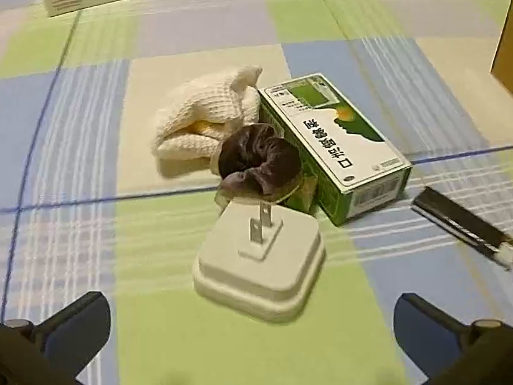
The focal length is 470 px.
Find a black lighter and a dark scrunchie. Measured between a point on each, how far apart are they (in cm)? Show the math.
Black lighter: pixel (465, 225), depth ≈ 28.1 cm
Dark scrunchie: pixel (260, 163), depth ≈ 28.5 cm
Gap across the image ≈ 14.0 cm
Depth gap = 28.5 − 28.1 = 0.4 cm
Distance = √(gap across the image² + depth gap²) = √(14.0² + 0.4²) = 14.0 cm
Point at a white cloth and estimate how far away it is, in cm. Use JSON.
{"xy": [204, 119], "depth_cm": 30.3}
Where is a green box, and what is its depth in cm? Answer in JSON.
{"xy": [335, 147], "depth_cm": 29.5}
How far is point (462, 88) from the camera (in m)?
0.40
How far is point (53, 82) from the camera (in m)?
0.39
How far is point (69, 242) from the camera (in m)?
0.28
